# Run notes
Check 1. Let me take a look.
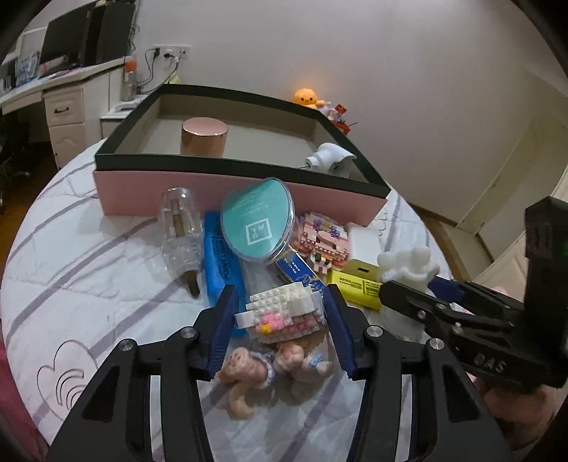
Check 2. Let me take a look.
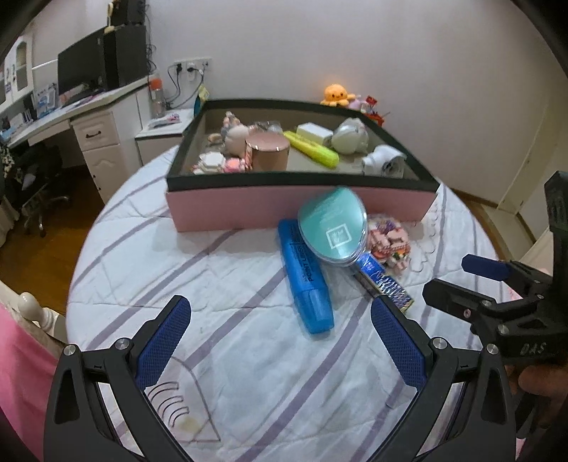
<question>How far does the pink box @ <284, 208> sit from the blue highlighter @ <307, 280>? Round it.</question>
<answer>about 7 cm</answer>
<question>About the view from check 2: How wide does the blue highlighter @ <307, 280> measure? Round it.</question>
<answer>about 3 cm</answer>
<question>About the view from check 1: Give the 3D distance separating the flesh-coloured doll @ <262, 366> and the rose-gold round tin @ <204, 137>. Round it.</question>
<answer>about 18 cm</answer>
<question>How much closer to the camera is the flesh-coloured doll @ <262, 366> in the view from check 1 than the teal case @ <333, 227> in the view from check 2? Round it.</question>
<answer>6 cm</answer>
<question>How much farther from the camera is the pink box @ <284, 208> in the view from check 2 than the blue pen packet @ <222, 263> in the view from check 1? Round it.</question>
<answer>4 cm</answer>
